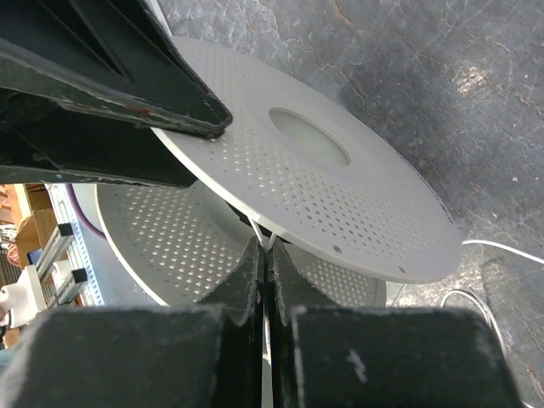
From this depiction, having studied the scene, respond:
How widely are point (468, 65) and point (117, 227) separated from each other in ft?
0.780

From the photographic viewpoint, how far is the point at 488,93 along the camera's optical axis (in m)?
0.215

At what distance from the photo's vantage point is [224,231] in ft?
0.599

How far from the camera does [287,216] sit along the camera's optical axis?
111 millimetres

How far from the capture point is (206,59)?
0.177 meters

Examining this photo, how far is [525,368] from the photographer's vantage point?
0.720 feet

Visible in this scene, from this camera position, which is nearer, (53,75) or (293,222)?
(53,75)

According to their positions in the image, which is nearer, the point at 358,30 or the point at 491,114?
the point at 491,114

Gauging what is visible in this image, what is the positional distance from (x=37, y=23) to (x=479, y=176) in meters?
0.247

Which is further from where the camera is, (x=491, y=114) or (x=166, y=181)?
(x=491, y=114)

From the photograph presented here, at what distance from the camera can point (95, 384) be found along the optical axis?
0.029 meters

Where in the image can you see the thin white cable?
[259, 234]

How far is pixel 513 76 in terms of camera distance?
20.6 centimetres

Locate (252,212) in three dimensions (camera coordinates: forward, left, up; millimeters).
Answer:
(105, 6, -2)

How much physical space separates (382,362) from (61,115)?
0.471 feet

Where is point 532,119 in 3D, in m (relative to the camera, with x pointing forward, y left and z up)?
(0.202, -0.161, 0.052)

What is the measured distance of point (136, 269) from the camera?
0.473 feet

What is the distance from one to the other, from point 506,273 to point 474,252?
0.88 inches
